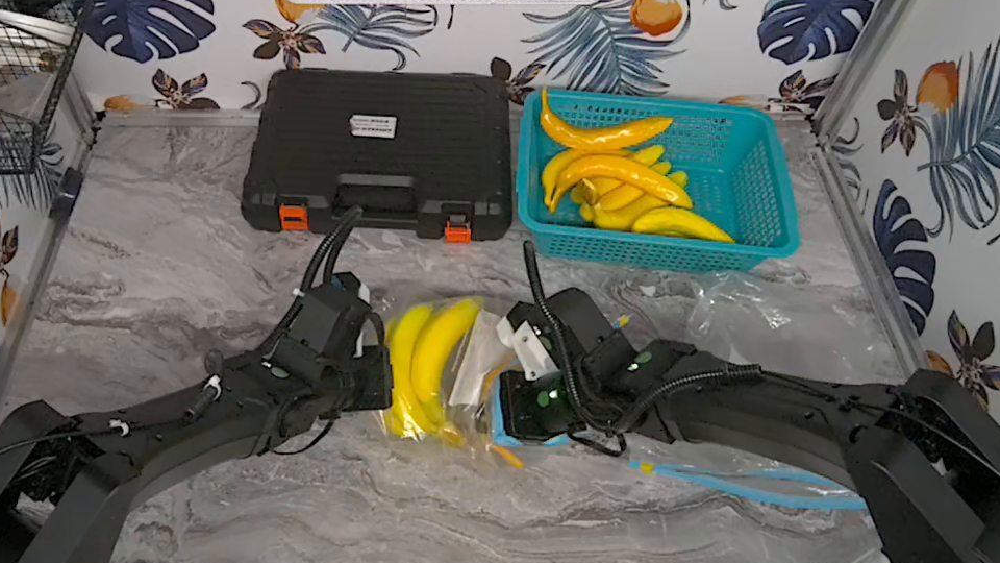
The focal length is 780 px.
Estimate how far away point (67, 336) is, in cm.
99.8
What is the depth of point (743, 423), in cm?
56.9
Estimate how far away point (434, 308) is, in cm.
95.0
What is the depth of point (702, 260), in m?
1.014
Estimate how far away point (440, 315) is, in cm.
93.2
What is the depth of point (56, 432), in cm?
47.3
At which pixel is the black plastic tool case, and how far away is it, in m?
(372, 153), 1.103 m
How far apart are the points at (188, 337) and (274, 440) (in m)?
0.381
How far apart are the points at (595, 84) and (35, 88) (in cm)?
80.8
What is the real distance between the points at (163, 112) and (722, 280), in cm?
89.5
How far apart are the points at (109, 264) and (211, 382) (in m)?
0.557
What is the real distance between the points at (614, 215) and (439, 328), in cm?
31.8
